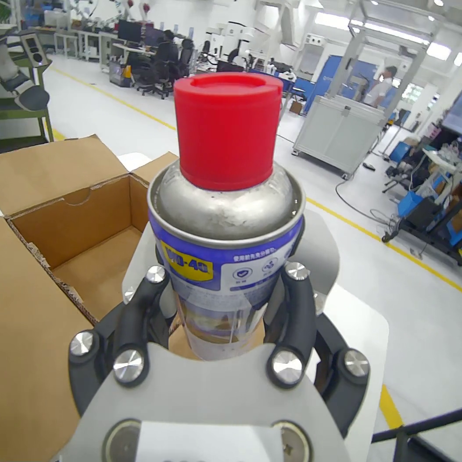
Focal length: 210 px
**What is the Euclidean distance between the red cap @ (227, 115) and the round metal disc @ (81, 343)? (in metres)**
0.089

**How broad is the red cap? (in metres)**
0.032

**Tell me the distance from the camera to the box @ (30, 277). (in metres)**
0.236

**At what distance from the camera does the red cap appear? (in metres)**
0.058

